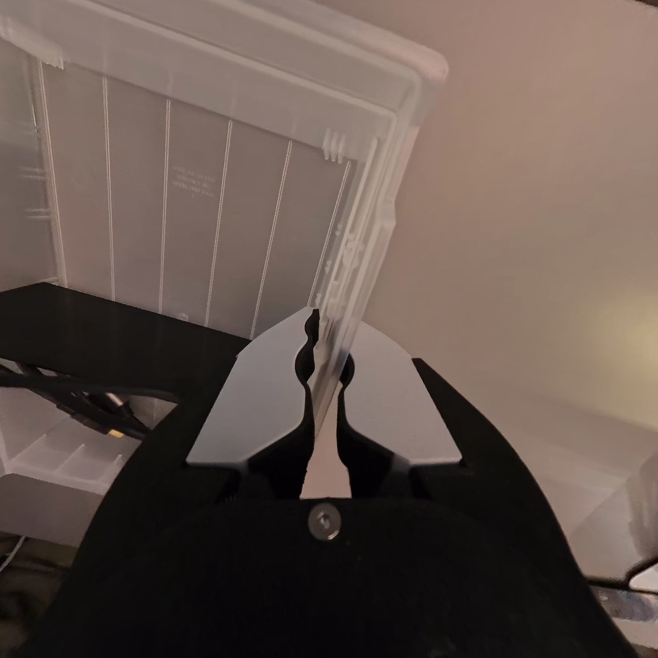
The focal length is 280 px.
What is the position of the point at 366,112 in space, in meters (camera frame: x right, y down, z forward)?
(0.018, -0.101, 0.129)

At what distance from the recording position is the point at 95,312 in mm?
184

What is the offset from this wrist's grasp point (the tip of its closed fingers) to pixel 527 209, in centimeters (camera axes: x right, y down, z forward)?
(11.9, -6.4, 1.8)

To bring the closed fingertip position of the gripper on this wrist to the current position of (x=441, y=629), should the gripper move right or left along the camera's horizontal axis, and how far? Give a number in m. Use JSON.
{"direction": "right", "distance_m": 0.017}

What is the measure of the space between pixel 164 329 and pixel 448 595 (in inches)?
7.92

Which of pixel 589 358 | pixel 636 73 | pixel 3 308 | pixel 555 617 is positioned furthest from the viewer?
pixel 589 358

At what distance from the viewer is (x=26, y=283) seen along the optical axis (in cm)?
20.4

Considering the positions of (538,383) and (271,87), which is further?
(538,383)

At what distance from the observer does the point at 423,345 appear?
0.204m

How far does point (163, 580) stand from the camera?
0.043 metres

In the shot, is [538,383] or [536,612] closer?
[536,612]

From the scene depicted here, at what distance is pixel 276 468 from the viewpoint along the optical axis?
6.9cm

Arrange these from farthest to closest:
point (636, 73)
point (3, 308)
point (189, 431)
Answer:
point (3, 308) > point (636, 73) > point (189, 431)

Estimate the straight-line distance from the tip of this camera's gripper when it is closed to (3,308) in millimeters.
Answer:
192

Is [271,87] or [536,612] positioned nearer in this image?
[536,612]

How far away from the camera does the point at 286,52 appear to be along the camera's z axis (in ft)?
0.412

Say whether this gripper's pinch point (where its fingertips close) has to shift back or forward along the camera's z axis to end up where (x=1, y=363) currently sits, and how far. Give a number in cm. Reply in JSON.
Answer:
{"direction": "forward", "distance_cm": 2.1}

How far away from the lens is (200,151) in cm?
16.1

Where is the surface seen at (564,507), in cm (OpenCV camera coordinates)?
(22.4, 17.0, 26.3)

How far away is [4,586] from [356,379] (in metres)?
0.603

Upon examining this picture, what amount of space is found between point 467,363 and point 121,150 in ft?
0.872

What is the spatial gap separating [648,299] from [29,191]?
0.405 m

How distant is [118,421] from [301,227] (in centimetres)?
22.0

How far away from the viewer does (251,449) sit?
0.219ft

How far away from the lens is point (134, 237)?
18.4 centimetres

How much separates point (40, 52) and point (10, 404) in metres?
0.215

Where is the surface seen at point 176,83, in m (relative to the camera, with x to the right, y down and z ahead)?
(-0.082, -0.131, 0.148)
